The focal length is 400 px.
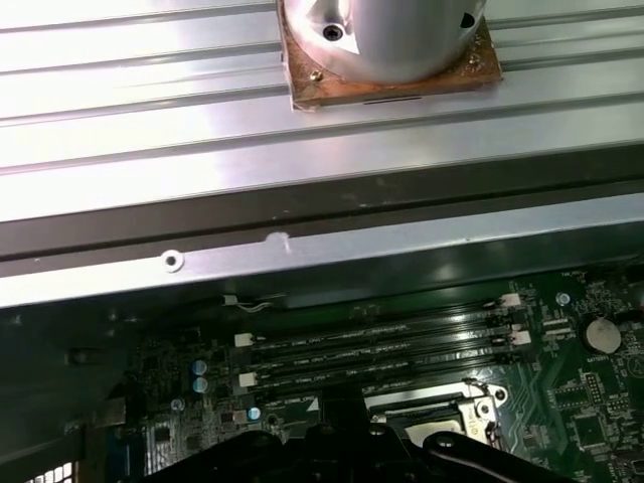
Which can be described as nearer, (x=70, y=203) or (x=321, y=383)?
(x=321, y=383)

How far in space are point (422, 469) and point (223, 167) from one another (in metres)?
0.228

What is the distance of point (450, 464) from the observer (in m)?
0.099

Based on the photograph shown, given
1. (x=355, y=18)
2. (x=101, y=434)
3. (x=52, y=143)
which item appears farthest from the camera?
(x=52, y=143)

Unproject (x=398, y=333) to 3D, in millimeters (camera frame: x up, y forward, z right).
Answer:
(-50, 226, 45)

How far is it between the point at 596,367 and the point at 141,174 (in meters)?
0.308

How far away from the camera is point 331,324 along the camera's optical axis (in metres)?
0.227

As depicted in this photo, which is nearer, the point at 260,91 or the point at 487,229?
the point at 487,229

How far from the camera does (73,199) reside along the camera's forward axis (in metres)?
0.263

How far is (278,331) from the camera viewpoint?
22.5 centimetres

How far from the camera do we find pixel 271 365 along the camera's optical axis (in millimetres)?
218

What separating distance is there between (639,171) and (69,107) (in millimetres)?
330

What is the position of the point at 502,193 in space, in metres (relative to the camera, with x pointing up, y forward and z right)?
(0.012, 0.091, 0.042)

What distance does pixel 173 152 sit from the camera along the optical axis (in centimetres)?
27.7

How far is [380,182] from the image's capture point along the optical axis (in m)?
0.090

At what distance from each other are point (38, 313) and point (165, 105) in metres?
0.210

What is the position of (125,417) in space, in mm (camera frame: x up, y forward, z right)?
(-82, 190, -93)

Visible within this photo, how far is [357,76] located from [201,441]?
0.252 m

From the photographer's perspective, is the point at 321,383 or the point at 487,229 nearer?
the point at 487,229

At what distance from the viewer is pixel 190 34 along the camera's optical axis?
306 millimetres

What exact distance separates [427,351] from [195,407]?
0.131 meters

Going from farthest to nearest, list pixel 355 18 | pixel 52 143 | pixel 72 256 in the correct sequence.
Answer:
pixel 52 143, pixel 355 18, pixel 72 256

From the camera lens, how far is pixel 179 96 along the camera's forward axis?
0.290 meters
